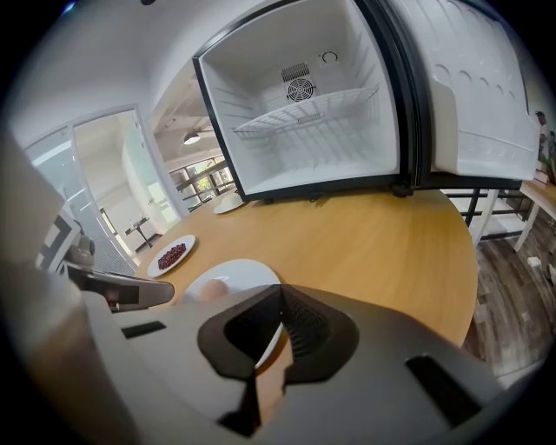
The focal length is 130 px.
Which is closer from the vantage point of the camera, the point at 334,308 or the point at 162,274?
the point at 334,308

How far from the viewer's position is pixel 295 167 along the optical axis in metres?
0.437

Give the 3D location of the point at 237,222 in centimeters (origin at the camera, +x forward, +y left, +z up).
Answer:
(33.2, 11.4, -0.4)

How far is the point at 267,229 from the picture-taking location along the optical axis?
26.0cm

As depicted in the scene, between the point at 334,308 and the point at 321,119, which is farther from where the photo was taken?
the point at 321,119

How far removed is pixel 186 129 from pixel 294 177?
525.7cm

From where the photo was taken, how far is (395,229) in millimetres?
154

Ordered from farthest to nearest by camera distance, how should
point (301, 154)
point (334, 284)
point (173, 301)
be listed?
point (301, 154), point (173, 301), point (334, 284)

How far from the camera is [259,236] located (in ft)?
0.801

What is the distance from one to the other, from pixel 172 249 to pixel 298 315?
355 mm

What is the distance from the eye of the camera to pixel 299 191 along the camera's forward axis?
30.2 centimetres

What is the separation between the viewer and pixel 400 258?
118 mm

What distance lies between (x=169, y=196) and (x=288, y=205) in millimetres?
1962

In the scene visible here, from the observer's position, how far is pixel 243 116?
326 mm

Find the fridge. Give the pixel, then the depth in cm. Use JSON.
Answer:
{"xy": [304, 122], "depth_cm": 37.1}

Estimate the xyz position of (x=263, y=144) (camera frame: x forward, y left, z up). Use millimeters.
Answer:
(416, 61, 262)

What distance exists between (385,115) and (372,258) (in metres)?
0.270

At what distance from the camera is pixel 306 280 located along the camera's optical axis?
0.140 metres

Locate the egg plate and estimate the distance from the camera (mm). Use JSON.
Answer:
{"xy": [230, 278], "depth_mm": 163}
